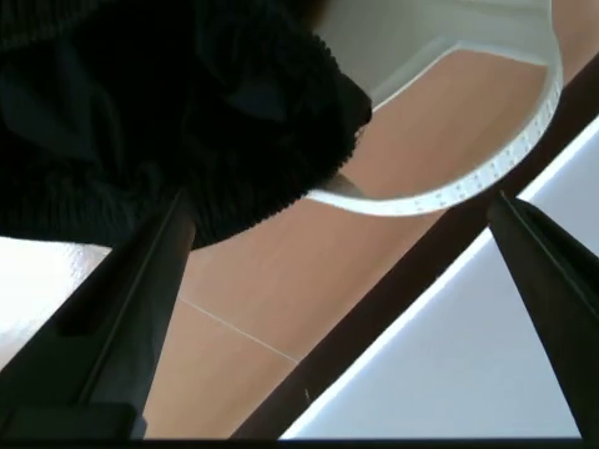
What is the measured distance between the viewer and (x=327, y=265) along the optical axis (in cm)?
68.1

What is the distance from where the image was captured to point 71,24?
0.172 m

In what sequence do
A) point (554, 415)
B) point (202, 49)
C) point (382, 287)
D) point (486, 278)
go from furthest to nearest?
point (382, 287)
point (486, 278)
point (554, 415)
point (202, 49)

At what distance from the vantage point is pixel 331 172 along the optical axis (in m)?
0.208

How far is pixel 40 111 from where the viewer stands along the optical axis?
0.192m

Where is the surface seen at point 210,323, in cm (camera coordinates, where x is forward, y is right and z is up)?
(67.1, -14.5, -16.4)

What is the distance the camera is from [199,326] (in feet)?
2.193

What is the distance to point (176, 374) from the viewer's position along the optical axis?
0.694 m

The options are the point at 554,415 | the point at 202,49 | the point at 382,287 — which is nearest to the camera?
the point at 202,49

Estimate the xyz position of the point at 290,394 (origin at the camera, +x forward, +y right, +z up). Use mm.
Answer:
(721, -16, -304)

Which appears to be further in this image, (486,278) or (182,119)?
(486,278)

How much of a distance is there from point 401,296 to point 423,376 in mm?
144

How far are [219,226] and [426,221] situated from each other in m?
0.541

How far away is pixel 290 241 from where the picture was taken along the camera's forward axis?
2.122 feet

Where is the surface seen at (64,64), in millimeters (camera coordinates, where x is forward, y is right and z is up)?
(186, -107, 73)

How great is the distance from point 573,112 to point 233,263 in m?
0.581

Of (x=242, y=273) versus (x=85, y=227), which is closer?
(x=85, y=227)

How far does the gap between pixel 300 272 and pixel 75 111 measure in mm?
511

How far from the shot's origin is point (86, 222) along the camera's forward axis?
0.236 m

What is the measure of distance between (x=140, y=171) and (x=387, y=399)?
50.6 centimetres

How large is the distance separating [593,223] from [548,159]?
0.149 metres

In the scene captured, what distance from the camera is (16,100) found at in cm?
18.9

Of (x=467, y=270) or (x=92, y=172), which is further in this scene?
(x=467, y=270)
